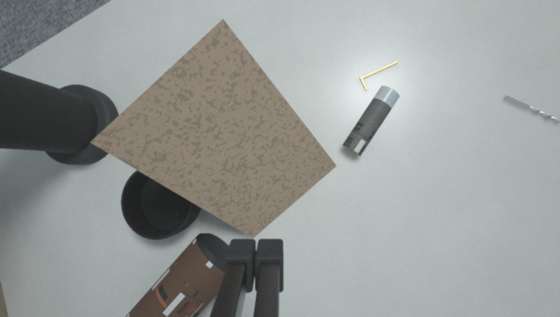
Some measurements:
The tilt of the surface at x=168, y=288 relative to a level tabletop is 22°.
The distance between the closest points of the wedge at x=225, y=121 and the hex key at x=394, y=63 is 73 millimeters.
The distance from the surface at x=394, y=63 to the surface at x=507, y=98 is 111 millimeters.
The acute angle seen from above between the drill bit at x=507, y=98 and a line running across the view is 29°.
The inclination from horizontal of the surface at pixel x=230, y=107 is 52°.
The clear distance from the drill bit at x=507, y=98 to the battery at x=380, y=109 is 99 millimeters.
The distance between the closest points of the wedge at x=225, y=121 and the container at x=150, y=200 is 5 millimeters.
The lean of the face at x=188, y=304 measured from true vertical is 59°.
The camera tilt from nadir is 9°.
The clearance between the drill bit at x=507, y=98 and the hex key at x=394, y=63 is 105 millimeters.
